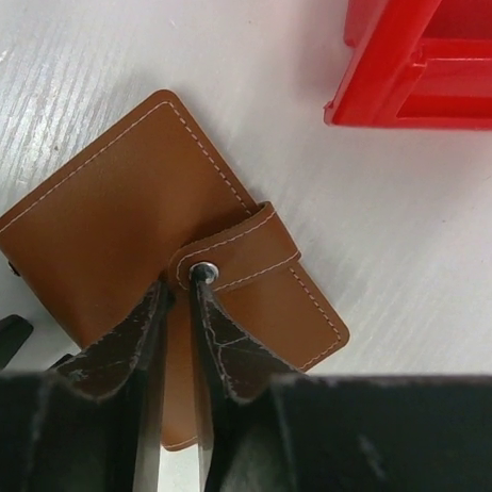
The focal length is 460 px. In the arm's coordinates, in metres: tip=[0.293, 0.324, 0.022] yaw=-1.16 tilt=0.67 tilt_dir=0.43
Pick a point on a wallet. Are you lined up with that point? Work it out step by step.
Wallet: pixel (144, 210)
Spot straight below the gripper: (176, 285)
Gap right in the image ≈ -0.011 m
Gap up in the image ≈ 0.025 m
Image right, in the arm's axes = (cos(yaw), sin(yaw)) = (cos(-1.16), sin(-1.16)) = (0.399, -0.917)
Image up, in the arm's axes = (-sin(yaw), cos(yaw)) = (0.917, 0.399)
Move = gap right × image right + gap up × image up = -0.011 × (0.399, -0.917) + 0.025 × (0.917, 0.399) = (0.019, 0.020) m
Goal = tip + move = (0.293, 0.324) + (0.019, 0.020) = (0.312, 0.344) m
Distance to move = √(0.019² + 0.020²) = 0.028 m
Lined up (within 0.02 m)? 0.028 ≥ 0.02, so no
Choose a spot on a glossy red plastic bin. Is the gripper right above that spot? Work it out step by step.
Glossy red plastic bin: pixel (489, 54)
Spot straight below the gripper: (176, 285)
Gap right in the image ≈ 0.071 m
Gap up in the image ≈ 0.067 m
Image right, in the arm's axes = (cos(yaw), sin(yaw)) = (cos(-1.16), sin(-1.16)) = (0.399, -0.917)
Image up, in the arm's axes = (-sin(yaw), cos(yaw)) = (0.917, 0.399)
Move = gap right × image right + gap up × image up = 0.071 × (0.399, -0.917) + 0.067 × (0.917, 0.399) = (0.090, -0.038) m
Goal = tip + move = (0.293, 0.324) + (0.090, -0.038) = (0.383, 0.286) m
Distance to move = √(0.090² + (-0.038)²) = 0.098 m
Lined up (within 0.02 m)? 0.098 ≥ 0.02, so no
